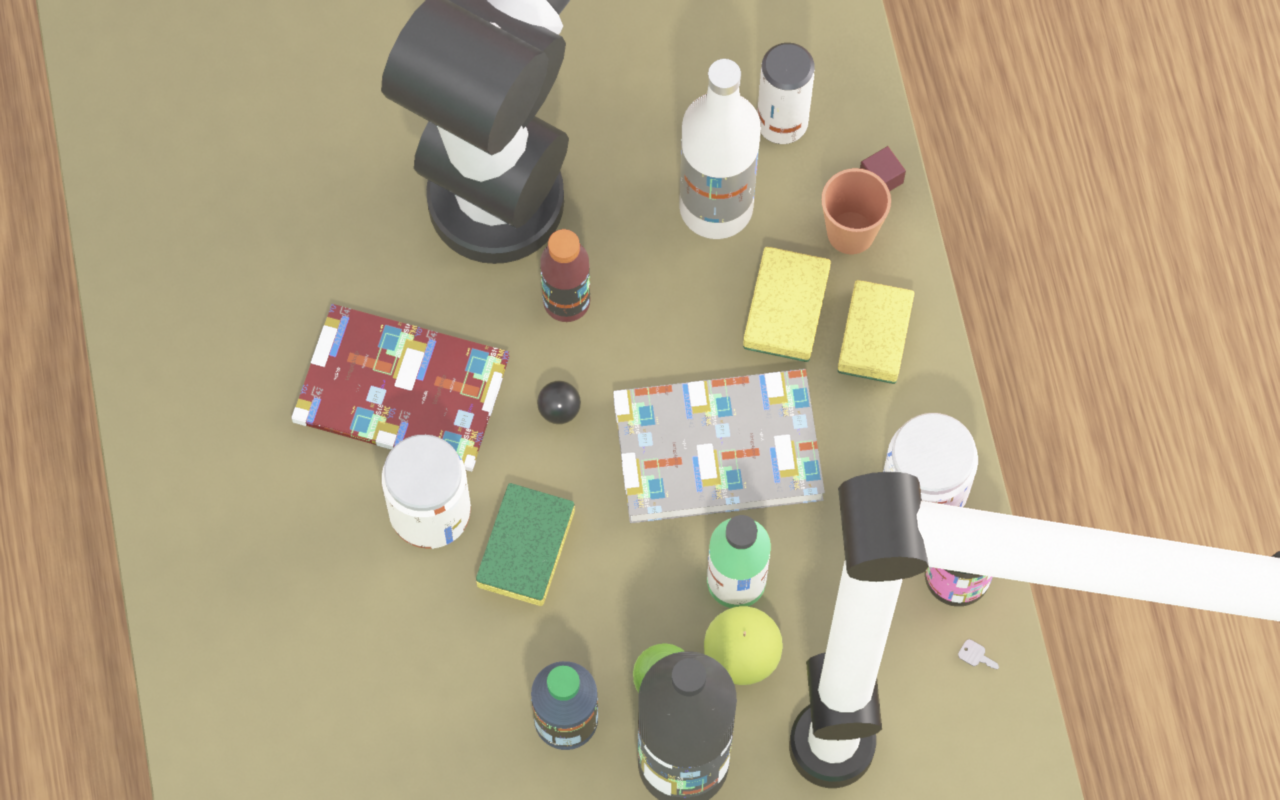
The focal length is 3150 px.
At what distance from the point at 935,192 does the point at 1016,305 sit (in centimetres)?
19.0

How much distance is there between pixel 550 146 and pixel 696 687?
0.621m

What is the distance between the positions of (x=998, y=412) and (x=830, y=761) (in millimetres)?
1155

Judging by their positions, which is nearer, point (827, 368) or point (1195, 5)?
point (827, 368)

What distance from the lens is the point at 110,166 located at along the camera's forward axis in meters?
3.251

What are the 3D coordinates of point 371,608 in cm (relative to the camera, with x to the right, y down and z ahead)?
(-26.3, 20.4, 308.5)

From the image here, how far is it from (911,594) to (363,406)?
57.5 cm

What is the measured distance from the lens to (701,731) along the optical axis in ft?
9.146

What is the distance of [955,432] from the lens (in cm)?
304.2

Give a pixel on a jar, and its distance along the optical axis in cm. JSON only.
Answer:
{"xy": [426, 491], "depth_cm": 299.7}

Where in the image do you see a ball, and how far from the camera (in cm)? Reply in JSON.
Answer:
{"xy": [558, 402], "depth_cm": 311.6}

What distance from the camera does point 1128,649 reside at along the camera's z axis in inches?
155.58

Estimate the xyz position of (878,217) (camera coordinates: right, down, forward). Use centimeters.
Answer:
(24.2, -18.5, 319.3)

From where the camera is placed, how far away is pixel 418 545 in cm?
309.5

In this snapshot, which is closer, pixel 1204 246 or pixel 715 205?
pixel 715 205

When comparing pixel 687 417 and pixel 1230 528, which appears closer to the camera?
pixel 687 417

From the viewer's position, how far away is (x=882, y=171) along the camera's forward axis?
10.548 feet

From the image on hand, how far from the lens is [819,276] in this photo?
3181 mm

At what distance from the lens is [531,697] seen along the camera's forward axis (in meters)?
2.957
